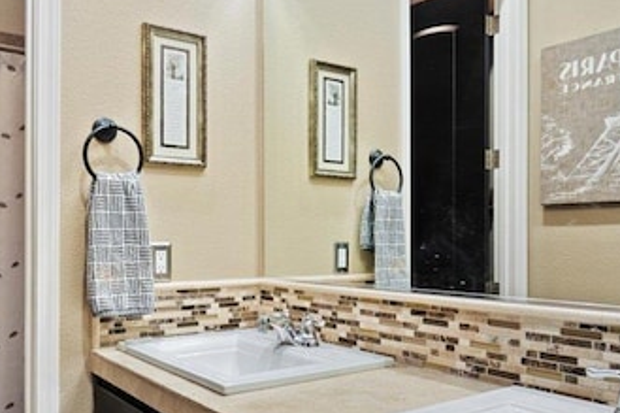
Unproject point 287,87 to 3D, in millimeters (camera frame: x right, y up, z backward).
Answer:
(-80, 379, -1946)

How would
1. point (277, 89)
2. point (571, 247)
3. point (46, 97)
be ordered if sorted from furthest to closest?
1. point (277, 89)
2. point (46, 97)
3. point (571, 247)

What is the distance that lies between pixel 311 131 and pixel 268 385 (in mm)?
943

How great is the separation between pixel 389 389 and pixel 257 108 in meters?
1.09

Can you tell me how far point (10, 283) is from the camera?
8.01ft

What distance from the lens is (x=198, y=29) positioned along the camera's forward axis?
1863mm

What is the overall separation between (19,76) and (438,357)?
7.02 feet

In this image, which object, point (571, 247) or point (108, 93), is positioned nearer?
point (571, 247)

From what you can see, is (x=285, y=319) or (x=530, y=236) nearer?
(x=530, y=236)

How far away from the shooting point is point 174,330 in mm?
1709

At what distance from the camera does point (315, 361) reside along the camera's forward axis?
1465 millimetres

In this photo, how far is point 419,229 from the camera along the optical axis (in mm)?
1609

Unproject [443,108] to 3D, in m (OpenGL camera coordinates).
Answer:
(0.33, 0.24, -1.56)

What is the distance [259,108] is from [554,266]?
108 cm

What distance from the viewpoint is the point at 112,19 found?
5.53ft

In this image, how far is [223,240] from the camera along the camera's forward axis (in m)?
1.87

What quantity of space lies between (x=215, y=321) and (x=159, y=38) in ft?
2.86

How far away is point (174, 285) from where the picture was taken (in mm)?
1728

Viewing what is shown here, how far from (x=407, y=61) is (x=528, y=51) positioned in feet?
1.26

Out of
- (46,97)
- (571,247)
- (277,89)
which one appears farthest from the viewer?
(277,89)

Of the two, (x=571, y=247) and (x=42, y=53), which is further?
(x=42, y=53)

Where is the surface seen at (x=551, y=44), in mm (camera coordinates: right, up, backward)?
(494, 333, -1314)

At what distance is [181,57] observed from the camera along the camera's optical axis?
1.81 metres
